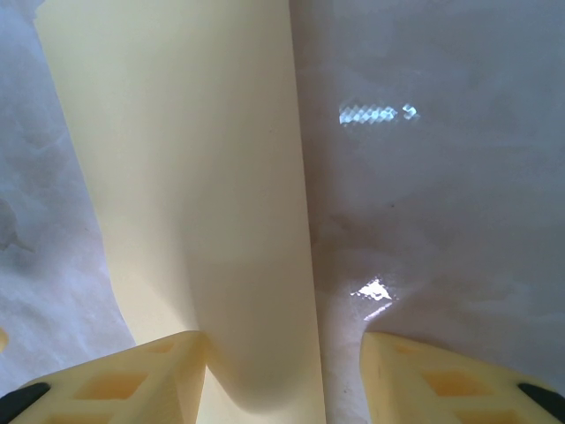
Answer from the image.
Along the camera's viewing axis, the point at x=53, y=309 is 0.159 meters out.
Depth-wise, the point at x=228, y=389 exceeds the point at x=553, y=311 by 0.038 meters.
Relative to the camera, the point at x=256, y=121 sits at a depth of 0.077 meters.
